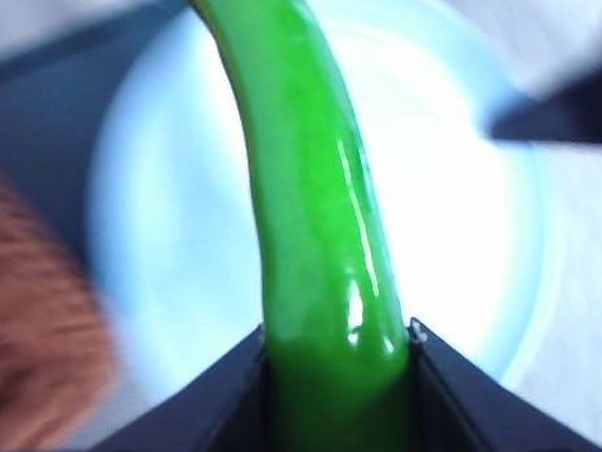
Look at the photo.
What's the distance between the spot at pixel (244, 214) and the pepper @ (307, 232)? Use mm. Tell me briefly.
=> Measured in 3D, the distance from the spot at pixel (244, 214) to the pepper @ (307, 232) is 236 millimeters.
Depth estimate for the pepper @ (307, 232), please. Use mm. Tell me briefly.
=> From the lens, the pepper @ (307, 232) is about 108 millimeters away.
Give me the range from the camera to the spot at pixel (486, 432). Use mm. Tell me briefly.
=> From the lens, the spot at pixel (486, 432) is about 82 millimeters away.
